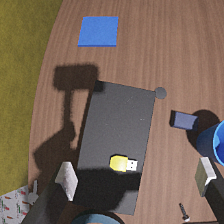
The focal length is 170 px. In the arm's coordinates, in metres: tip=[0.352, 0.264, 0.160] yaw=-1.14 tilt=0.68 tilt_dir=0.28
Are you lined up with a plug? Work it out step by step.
Plug: pixel (122, 164)
Where the gripper would land if it went straight down: (129, 162)
Gap right in the picture ≈ -0.008 m
Gap up in the picture ≈ -0.002 m
Picture right, in the arm's axes = (cos(yaw), sin(yaw)) = (cos(-1.14), sin(-1.14)) = (0.418, -0.909)
Picture up, in the arm's axes = (-sin(yaw), cos(yaw)) = (0.909, 0.418)
Move = gap right * picture right + gap up * picture up = -0.008 * (0.418, -0.909) + (-0.002) * (0.909, 0.418) = (-0.005, 0.006) m
Target = tip + move = (0.352, 0.264) + (-0.005, 0.006) = (0.347, 0.270) m
Distance to move = sqrt((-0.005)^2 + 0.006^2) = 0.008 m
Lined up (within 0.02 m)? 0.008 < 0.02, so yes
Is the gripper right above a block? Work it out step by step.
Block: pixel (184, 121)
Where the gripper would land if it went straight down: (129, 162)
Gap right in the picture ≈ 0.097 m
Gap up in the picture ≈ 0.056 m
Picture right, in the arm's axes = (cos(yaw), sin(yaw)) = (cos(-1.14), sin(-1.14)) = (0.418, -0.909)
Picture up, in the arm's axes = (-sin(yaw), cos(yaw)) = (0.909, 0.418)
Move = gap right * picture right + gap up * picture up = 0.097 * (0.418, -0.909) + 0.056 * (0.909, 0.418) = (0.091, -0.065) m
Target = tip + move = (0.352, 0.264) + (0.091, -0.065) = (0.443, 0.199) m
Distance to move = sqrt(0.091^2 + (-0.065)^2) = 0.112 m
Lined up (within 0.02 m)? 0.112 >= 0.02, so no
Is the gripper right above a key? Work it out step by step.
Key: pixel (33, 194)
Where the gripper would land if it went straight down: (129, 162)
Gap right in the picture ≈ -0.173 m
Gap up in the picture ≈ -0.070 m
Picture right, in the arm's axes = (cos(yaw), sin(yaw)) = (cos(-1.14), sin(-1.14)) = (0.418, -0.909)
Picture up, in the arm's axes = (-sin(yaw), cos(yaw)) = (0.909, 0.418)
Move = gap right * picture right + gap up * picture up = -0.173 * (0.418, -0.909) + (-0.070) * (0.909, 0.418) = (-0.136, 0.128) m
Target = tip + move = (0.352, 0.264) + (-0.136, 0.128) = (0.216, 0.392) m
Distance to move = sqrt((-0.136)^2 + 0.128^2) = 0.187 m
Lined up (within 0.02 m)? 0.187 >= 0.02, so no
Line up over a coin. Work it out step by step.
Coin: pixel (160, 93)
Where the gripper would land if it went straight down: (129, 162)
Gap right in the picture ≈ 0.063 m
Gap up in the picture ≈ 0.109 m
Picture right, in the arm's axes = (cos(yaw), sin(yaw)) = (cos(-1.14), sin(-1.14)) = (0.418, -0.909)
Picture up, in the arm's axes = (-sin(yaw), cos(yaw)) = (0.909, 0.418)
Move = gap right * picture right + gap up * picture up = 0.063 * (0.418, -0.909) + 0.109 * (0.909, 0.418) = (0.125, -0.012) m
Target = tip + move = (0.352, 0.264) + (0.125, -0.012) = (0.477, 0.252) m
Distance to move = sqrt(0.125^2 + (-0.012)^2) = 0.126 m
Lined up already (within 0.02 m)? 0.126 >= 0.02, so no
